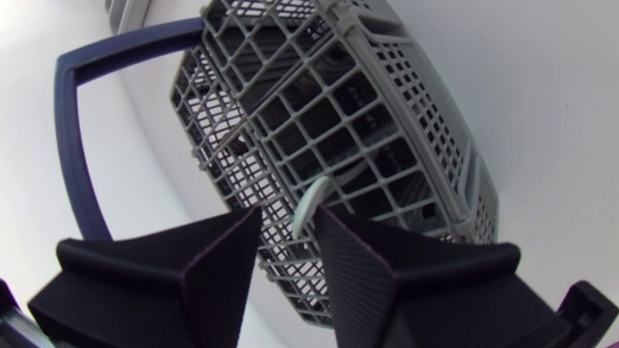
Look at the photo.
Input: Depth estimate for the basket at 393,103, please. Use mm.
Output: 99
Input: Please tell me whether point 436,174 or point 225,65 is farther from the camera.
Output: point 225,65
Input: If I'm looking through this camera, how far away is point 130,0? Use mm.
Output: 306
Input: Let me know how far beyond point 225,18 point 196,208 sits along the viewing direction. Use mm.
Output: 396
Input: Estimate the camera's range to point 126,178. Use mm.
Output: 512
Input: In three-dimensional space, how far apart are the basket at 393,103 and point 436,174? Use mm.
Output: 33
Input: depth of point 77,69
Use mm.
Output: 83
